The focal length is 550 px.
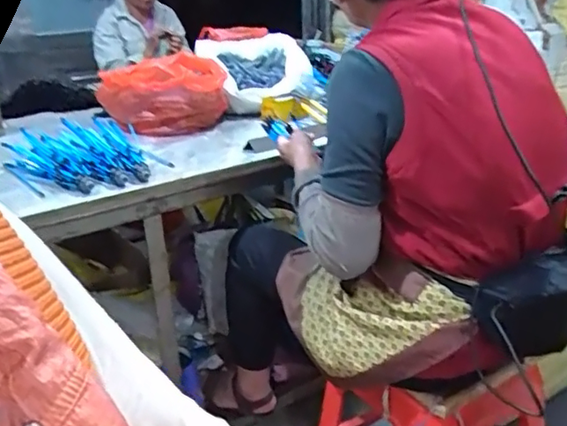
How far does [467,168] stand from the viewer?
718 millimetres

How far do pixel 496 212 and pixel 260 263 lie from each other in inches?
18.29

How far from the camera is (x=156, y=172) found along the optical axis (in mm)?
1071

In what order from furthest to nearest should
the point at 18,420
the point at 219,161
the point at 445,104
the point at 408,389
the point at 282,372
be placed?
1. the point at 282,372
2. the point at 219,161
3. the point at 408,389
4. the point at 445,104
5. the point at 18,420

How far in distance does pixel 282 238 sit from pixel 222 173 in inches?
6.87

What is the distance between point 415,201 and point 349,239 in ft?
0.345

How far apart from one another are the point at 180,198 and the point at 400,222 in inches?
17.24

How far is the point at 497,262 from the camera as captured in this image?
76.8cm

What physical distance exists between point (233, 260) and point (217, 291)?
1.181 feet

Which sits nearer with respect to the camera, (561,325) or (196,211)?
(561,325)

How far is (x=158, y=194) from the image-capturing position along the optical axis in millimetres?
1027

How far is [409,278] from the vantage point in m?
0.814

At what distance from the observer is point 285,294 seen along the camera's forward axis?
99.5 cm

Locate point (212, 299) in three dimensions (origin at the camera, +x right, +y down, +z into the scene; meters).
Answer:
(-0.185, 0.227, 1.446)

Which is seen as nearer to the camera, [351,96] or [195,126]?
[351,96]

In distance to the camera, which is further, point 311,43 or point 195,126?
point 311,43

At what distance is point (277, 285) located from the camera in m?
1.013

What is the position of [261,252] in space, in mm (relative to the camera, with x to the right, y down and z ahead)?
(-41, 75, 1060)

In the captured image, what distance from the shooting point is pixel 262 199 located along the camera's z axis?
8.195 ft

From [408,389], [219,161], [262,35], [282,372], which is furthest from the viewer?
[262,35]

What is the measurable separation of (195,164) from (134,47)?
3.996 ft

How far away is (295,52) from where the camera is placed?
1.554 m

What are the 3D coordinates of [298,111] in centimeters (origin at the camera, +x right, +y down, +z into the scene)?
(3.6, -25.4, 138.2)
